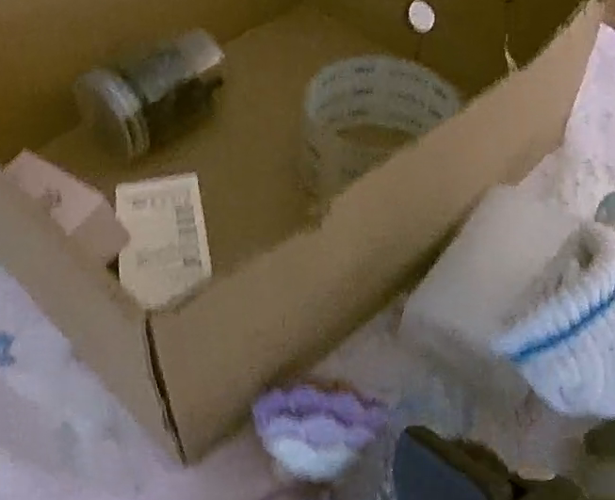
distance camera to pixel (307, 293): 23.2cm
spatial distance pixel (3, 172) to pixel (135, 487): 12.9cm
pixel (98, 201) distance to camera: 28.8cm
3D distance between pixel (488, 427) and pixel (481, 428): 0.3cm
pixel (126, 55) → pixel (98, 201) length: 10.6cm
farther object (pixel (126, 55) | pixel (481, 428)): Pixel (126, 55)
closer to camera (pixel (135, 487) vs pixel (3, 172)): Pixel (3, 172)
